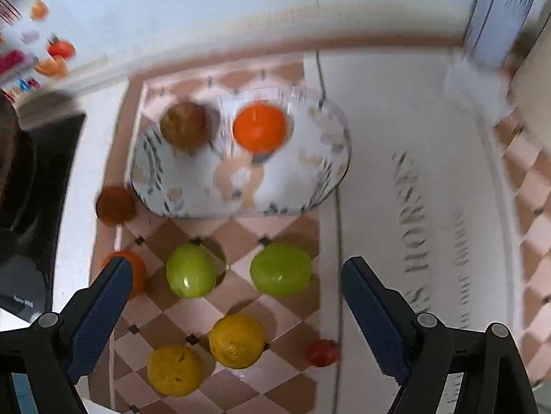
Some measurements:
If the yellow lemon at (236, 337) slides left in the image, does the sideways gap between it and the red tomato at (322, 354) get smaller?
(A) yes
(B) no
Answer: B
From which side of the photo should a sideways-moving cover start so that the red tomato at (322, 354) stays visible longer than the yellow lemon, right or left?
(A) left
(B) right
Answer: A
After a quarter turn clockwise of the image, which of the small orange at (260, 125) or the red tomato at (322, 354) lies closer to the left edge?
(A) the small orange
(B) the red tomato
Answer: B
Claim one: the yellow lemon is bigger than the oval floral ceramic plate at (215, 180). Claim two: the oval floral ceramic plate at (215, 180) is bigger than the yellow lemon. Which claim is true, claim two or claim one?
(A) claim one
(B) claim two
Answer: B
